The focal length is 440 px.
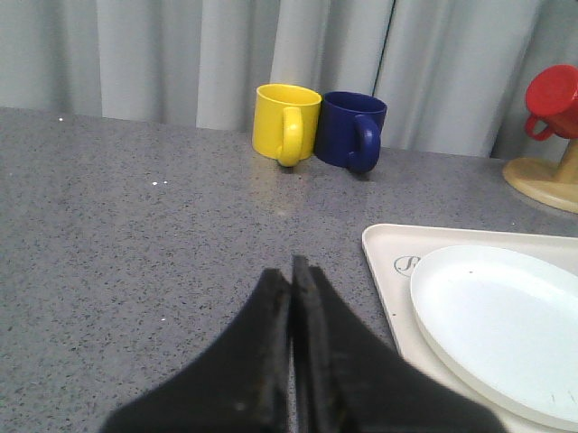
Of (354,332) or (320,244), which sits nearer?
(354,332)

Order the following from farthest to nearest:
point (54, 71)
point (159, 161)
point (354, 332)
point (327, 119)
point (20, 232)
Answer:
point (54, 71), point (327, 119), point (159, 161), point (20, 232), point (354, 332)

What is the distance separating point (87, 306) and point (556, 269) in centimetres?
40.4

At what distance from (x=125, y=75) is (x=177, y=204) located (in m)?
0.263

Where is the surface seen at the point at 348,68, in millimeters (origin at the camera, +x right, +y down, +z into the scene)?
(82, -181, 627)

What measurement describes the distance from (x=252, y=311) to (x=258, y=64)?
588mm

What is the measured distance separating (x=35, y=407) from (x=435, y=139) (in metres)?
0.612

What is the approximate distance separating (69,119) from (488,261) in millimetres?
566

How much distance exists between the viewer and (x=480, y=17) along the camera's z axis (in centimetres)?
60.2

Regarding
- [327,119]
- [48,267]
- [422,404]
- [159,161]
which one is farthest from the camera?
[327,119]

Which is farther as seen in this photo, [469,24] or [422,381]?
[469,24]

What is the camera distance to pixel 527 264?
422 millimetres

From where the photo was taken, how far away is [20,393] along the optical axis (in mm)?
264

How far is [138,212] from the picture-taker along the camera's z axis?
44.6cm

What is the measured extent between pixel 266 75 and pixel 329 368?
0.615 metres

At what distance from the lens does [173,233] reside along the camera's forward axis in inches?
16.64

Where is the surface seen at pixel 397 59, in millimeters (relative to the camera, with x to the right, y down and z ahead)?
(150, -191, 619)

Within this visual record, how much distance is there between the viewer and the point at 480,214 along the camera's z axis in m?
0.535

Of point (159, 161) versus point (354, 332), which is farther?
point (159, 161)

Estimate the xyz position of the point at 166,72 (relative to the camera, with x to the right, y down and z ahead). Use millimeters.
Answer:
(-179, -180, 645)

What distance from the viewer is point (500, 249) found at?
433mm

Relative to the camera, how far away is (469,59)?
2.060 feet

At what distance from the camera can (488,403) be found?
29.5 centimetres
